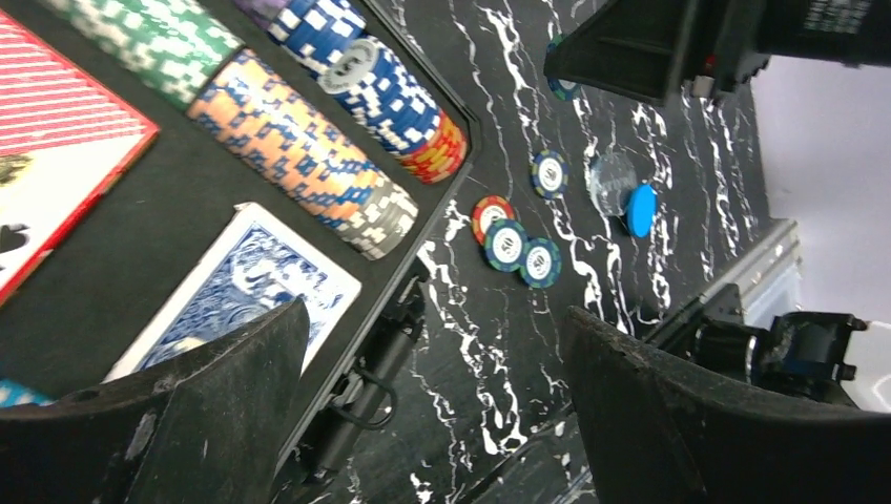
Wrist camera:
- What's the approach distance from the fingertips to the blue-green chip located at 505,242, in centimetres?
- It's 14.4 centimetres.
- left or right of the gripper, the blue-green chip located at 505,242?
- Pretty sure it's right.
